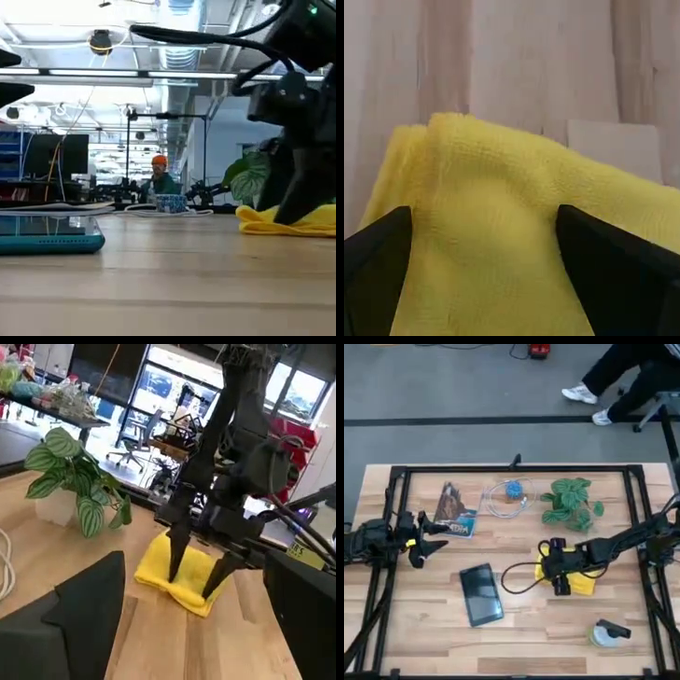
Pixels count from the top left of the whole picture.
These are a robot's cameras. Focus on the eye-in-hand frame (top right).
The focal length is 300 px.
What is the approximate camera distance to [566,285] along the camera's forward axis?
4.52 inches

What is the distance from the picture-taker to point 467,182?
0.110 meters

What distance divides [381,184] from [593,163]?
83 millimetres

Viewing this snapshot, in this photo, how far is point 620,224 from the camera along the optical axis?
0.124 metres

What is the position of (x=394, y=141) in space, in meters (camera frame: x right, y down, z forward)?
(-0.046, -0.011, 0.113)

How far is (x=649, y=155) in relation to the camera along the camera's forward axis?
0.147 m

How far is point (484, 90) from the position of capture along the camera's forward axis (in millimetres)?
131

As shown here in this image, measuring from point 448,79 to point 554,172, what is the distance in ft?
0.193

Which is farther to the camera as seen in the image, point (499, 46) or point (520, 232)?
point (499, 46)

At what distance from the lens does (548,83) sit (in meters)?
0.140

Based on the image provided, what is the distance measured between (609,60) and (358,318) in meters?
0.146

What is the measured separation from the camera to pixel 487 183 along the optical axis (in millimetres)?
112

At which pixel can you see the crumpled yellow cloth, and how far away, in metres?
[525, 214], 0.114 metres

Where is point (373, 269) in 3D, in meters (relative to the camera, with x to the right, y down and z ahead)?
(-0.030, 0.022, 0.062)

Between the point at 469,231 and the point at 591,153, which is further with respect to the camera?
the point at 591,153

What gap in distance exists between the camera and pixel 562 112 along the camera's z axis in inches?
5.47

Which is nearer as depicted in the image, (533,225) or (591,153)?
(533,225)

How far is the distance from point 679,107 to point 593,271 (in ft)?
0.345
